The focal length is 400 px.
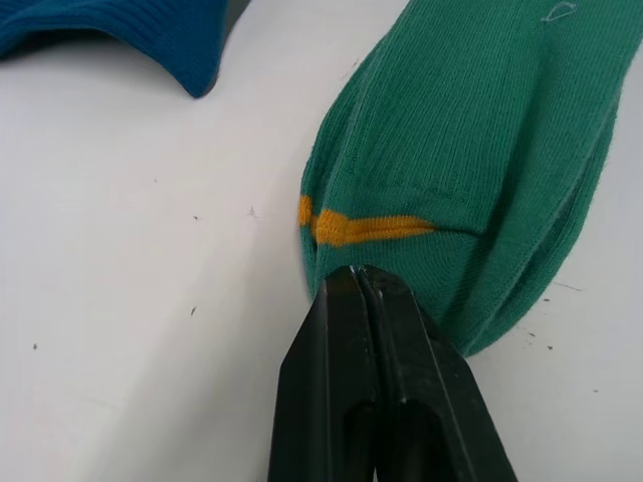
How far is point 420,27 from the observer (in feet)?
0.402

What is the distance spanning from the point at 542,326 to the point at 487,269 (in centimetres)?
1.9

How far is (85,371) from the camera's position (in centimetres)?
10.2

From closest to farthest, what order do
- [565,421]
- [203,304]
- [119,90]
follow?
1. [565,421]
2. [203,304]
3. [119,90]

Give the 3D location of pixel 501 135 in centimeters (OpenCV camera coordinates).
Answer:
(5.0, -2.8, 10.9)

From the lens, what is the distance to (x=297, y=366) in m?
0.064

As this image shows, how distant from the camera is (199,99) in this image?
14.3cm

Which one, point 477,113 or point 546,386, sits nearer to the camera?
point 546,386

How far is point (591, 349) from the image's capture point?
0.090 meters

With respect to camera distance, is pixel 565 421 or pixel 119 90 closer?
pixel 565 421

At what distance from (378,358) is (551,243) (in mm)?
56

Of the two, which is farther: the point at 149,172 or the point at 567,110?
the point at 149,172

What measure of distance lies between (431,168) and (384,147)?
0.045 feet

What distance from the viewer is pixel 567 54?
0.376 ft

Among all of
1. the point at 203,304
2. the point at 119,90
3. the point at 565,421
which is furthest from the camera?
the point at 119,90

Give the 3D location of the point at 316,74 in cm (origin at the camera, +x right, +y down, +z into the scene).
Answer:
(-0.1, -5.7, 14.2)

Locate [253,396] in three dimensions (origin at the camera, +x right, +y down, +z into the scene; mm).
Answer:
(-16, 38, 94)

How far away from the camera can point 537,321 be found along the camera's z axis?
0.306 feet

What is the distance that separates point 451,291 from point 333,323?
0.132 feet

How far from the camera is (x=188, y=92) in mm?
141

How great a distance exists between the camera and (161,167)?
13.0 cm

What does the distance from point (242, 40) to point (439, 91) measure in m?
0.083

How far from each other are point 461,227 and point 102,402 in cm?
10.0
